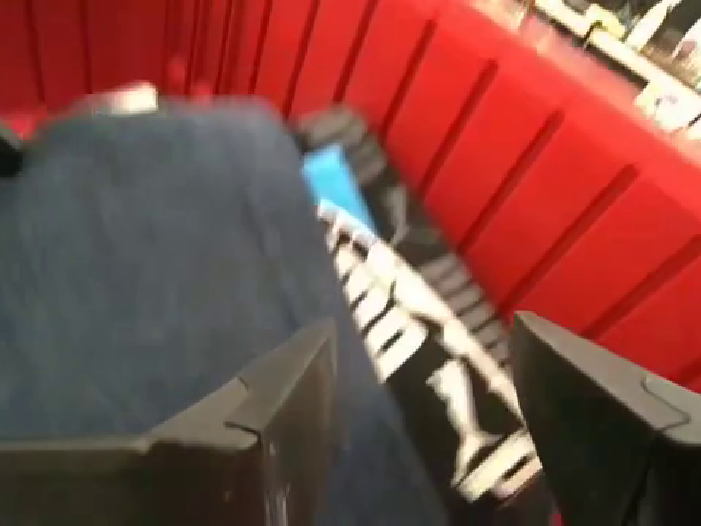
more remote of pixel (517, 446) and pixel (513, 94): Pixel (513, 94).
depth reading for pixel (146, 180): 6 inches.
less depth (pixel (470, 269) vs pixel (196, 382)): Pixel (196, 382).
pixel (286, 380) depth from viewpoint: 3 inches.
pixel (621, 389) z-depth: 3 inches.
